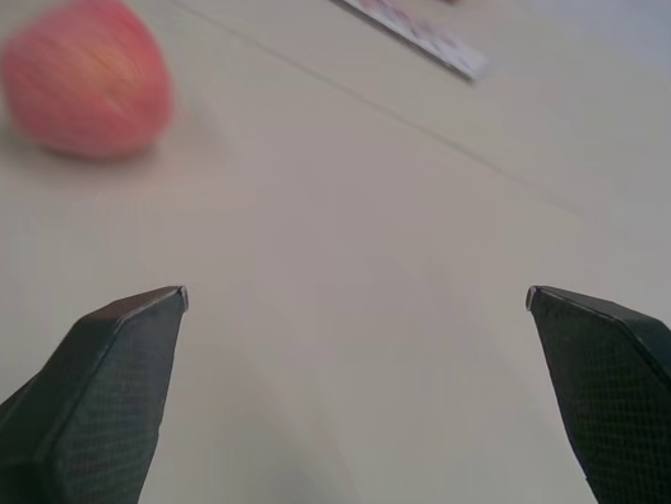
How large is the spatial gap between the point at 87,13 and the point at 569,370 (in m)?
0.208

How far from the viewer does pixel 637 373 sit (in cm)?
6.8

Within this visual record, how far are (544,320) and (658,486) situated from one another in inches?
1.48

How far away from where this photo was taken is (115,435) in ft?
0.223

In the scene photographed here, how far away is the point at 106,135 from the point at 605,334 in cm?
19.2

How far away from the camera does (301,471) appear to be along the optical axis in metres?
0.140

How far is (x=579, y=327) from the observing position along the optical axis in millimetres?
83

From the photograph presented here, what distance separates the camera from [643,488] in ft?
0.217

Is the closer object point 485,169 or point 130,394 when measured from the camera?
point 130,394

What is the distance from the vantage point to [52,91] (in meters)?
0.190

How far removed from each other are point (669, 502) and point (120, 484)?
2.84 inches

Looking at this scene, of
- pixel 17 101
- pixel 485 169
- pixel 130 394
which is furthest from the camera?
pixel 485 169

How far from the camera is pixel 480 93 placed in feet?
1.305

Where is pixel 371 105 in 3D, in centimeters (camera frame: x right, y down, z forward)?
(2.4, -9.6, 33.1)

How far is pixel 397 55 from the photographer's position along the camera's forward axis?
0.397 m

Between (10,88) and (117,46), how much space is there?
0.141 ft

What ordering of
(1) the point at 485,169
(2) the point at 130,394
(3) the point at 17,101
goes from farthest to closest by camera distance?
(1) the point at 485,169, (3) the point at 17,101, (2) the point at 130,394

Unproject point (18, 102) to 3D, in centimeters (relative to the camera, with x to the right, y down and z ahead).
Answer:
(-12.1, -5.7, 19.0)

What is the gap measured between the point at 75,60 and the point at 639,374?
0.206 m

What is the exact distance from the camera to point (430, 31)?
1.444 ft

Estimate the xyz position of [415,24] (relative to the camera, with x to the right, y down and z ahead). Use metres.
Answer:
(0.069, -0.198, 0.440)
